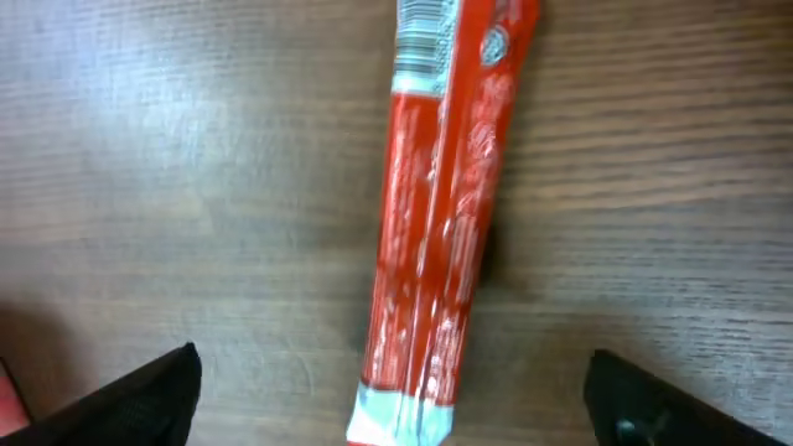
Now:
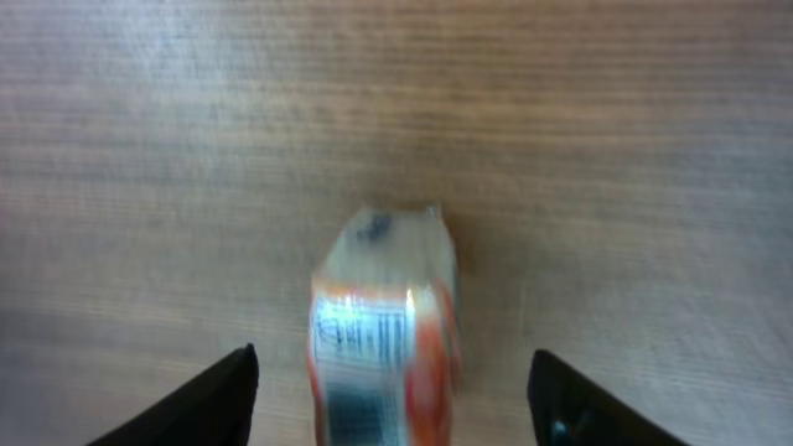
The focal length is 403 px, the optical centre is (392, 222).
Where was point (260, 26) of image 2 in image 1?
out of view
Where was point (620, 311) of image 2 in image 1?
[112, 364]
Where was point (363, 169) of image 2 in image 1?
out of view
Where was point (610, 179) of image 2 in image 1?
[59, 267]
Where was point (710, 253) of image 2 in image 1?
[147, 316]
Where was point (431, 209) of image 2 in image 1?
out of view
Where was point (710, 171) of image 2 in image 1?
[117, 256]
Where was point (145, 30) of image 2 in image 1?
out of view
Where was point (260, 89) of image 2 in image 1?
out of view
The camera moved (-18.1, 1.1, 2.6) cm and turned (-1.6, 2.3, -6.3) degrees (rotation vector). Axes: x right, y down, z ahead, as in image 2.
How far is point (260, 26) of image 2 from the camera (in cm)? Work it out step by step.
Match in image 1: out of view, so can't triangulate
Depth by eye ≈ 10.9 cm
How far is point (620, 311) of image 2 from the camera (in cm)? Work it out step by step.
Match in image 1: (112, 364)
Lens distortion: small
Without the rotation = (112, 364) rotated by (1.6, -2.3, 6.3) degrees = (76, 323)
Disparity in x = 76 - 620 = -544 px
Pixels from centre = 76 - 392 = -316 px
Depth = (focal length × move right - pixels from centre × move ahead) / disparity = (403 × (-18.1) - (-316) × 2.6) / (-544) = (-7294.3 - (-821.6)) / (-544) = -6472.7 / (-544) = 11.9 cm
